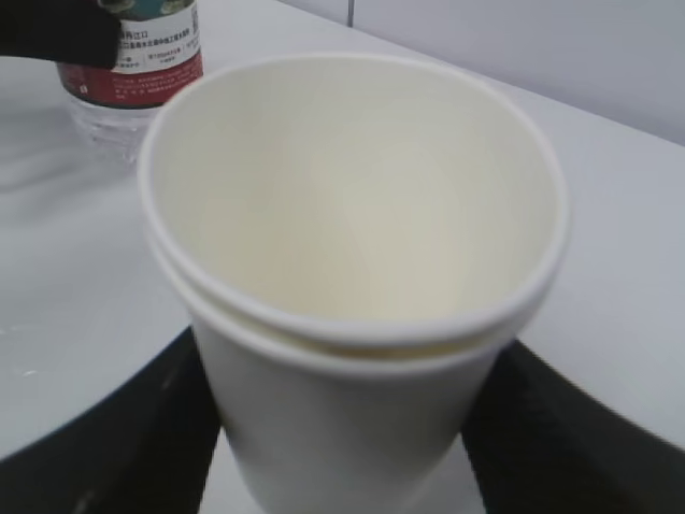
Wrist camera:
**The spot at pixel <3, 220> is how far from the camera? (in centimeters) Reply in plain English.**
In this image, the depth of the spot at pixel <3, 220> is roughly 25.7 centimeters.

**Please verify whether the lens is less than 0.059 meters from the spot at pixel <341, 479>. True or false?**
False

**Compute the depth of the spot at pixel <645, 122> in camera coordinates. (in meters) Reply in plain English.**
The spot at pixel <645, 122> has a depth from the camera of 0.379 meters.

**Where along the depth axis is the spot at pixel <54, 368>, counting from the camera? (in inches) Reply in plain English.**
In camera coordinates, the spot at pixel <54, 368> has a depth of 7.5 inches.

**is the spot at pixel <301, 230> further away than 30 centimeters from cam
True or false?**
False

